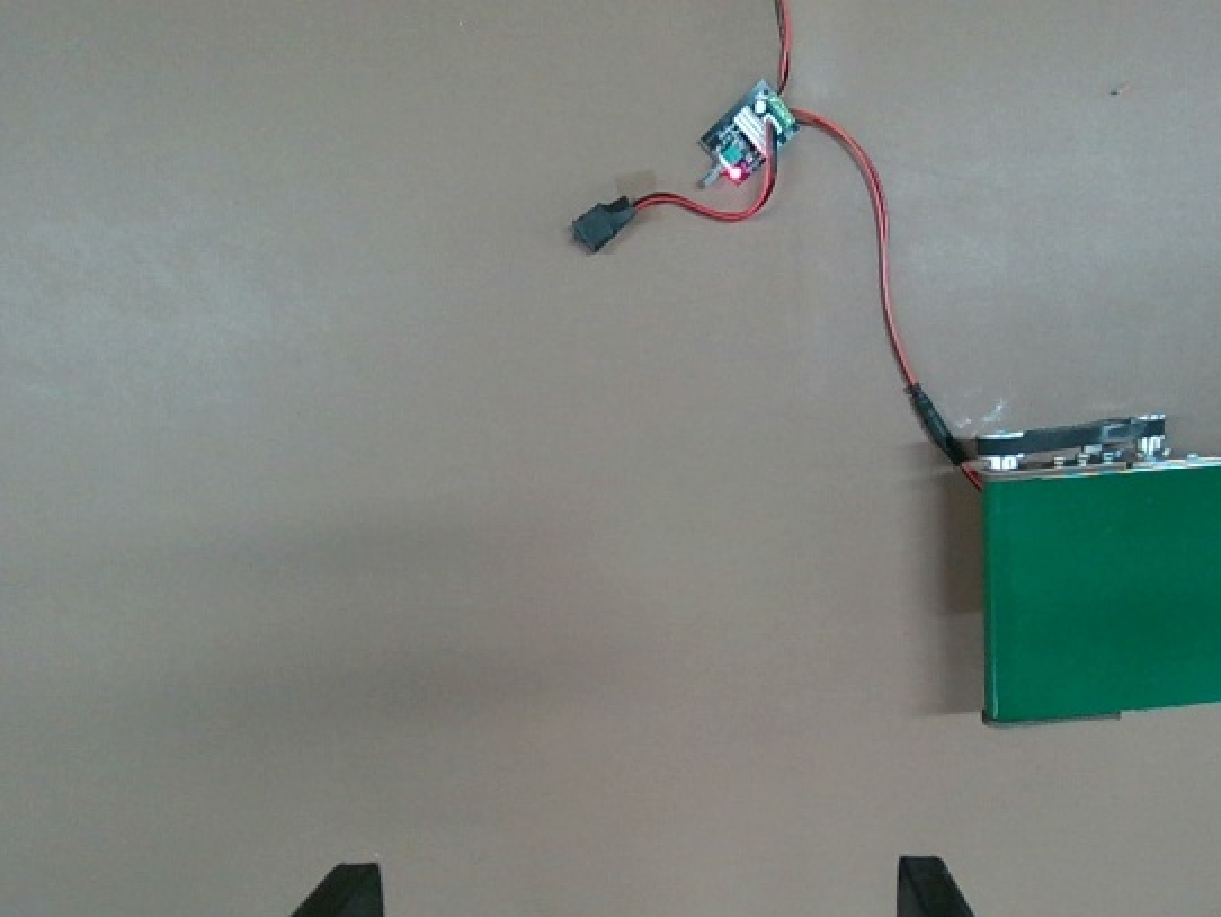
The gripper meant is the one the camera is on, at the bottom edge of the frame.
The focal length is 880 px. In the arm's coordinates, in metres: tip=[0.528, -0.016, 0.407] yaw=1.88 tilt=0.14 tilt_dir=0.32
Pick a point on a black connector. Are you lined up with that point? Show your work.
Black connector: at (595, 226)
Spot straight below the gripper: (683, 499)
Error right in the image ≈ -0.049 m
Error up in the image ≈ 0.168 m
Image right, in the arm's axes = (cos(yaw), sin(yaw)) = (cos(1.88), sin(1.88)) = (-0.304, 0.953)
Image up, in the arm's axes = (-sin(yaw), cos(yaw)) = (-0.953, -0.304)
Move = error right · image right + error up · image up = -0.049 · (-0.304, 0.953) + 0.168 · (-0.953, -0.304) = (-0.145, -0.098) m
Target = tip + move = (0.528, -0.016) + (-0.145, -0.098) = (0.383, -0.114) m
Distance to move = √((-0.145)² + (-0.098)²) = 0.175 m
Lined up (within 0.02 m)? 0.175 ≥ 0.02, so no
